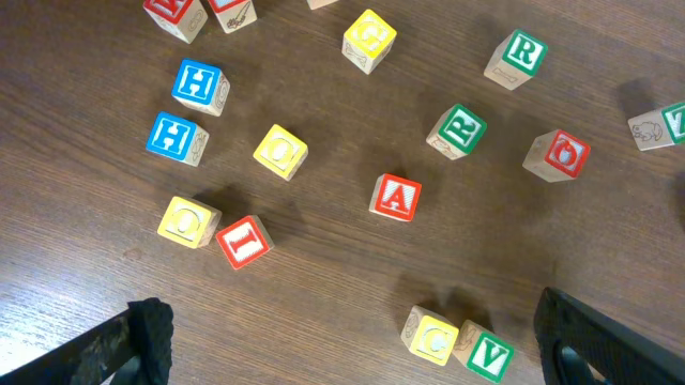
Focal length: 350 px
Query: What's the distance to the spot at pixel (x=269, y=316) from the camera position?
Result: 28.2 cm
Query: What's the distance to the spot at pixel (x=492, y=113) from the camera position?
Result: 30.5 cm
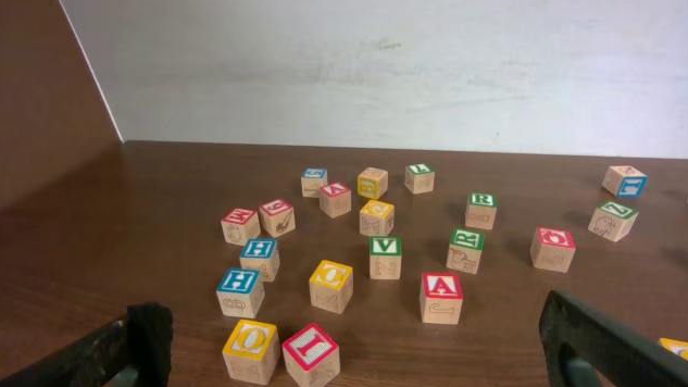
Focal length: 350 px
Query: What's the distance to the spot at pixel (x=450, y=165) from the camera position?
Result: 56.2 cm
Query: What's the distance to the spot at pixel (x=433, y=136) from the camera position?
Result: 60.6 cm
